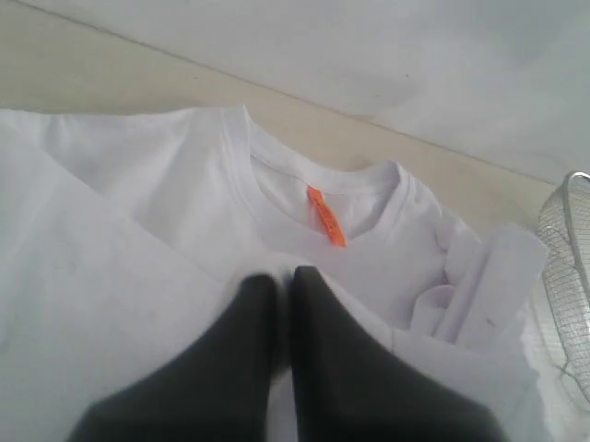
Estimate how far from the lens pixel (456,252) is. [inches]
15.8 inches from the camera.
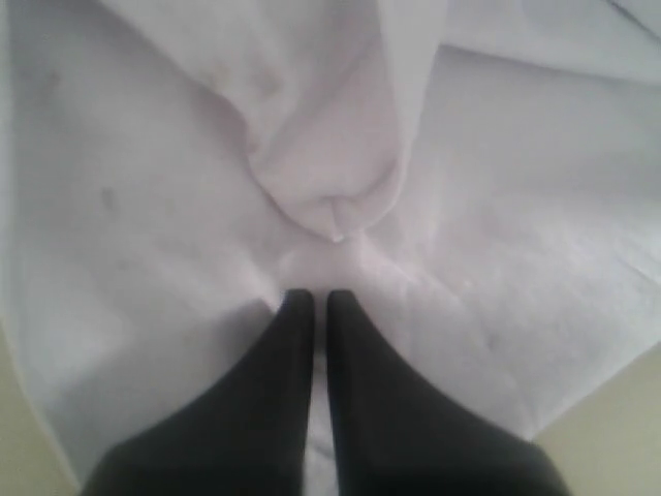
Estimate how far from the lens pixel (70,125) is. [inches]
4.3 inches from the camera.
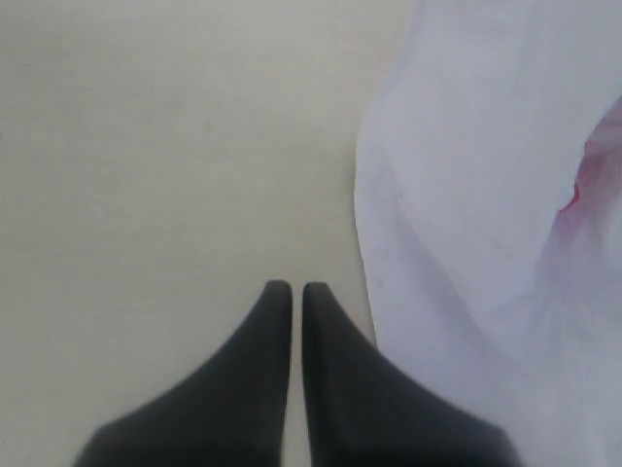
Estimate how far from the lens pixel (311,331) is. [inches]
3.4 inches from the camera.
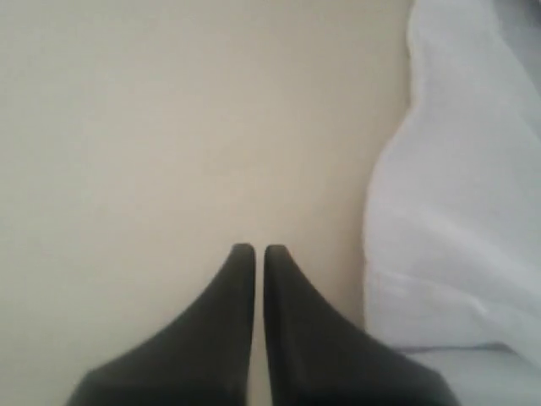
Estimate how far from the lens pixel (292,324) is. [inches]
2.8 inches from the camera.
